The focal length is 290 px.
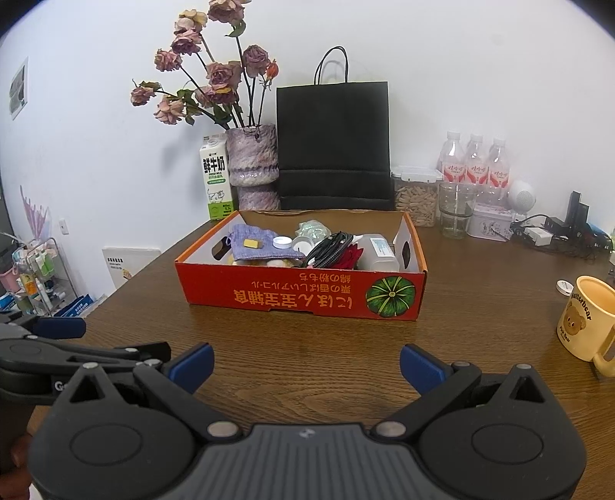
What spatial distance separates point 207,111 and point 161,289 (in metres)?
0.491

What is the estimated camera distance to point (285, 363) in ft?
0.986

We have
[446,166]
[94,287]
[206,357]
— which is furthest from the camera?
[94,287]

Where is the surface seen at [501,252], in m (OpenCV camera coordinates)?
(0.405, -0.054, 0.498)

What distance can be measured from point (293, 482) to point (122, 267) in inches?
55.06

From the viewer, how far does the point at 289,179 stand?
644 millimetres

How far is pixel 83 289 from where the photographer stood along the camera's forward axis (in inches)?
54.47

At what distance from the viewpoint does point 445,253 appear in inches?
19.80

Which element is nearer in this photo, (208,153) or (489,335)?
(489,335)

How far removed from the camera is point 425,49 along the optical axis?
19.07 inches

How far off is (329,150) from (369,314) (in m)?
0.406

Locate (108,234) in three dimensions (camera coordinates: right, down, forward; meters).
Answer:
(-0.923, -0.200, 1.075)

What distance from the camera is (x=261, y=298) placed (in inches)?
14.57

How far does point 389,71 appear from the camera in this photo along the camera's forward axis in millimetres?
543

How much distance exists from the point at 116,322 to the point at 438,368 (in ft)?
1.492

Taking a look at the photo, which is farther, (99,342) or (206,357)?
(99,342)

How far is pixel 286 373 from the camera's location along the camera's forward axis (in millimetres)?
288

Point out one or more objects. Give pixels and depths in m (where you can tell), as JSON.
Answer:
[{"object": "white container", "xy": [379, 252], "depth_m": 0.368}, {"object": "yellow bear mug", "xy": [586, 319]}]
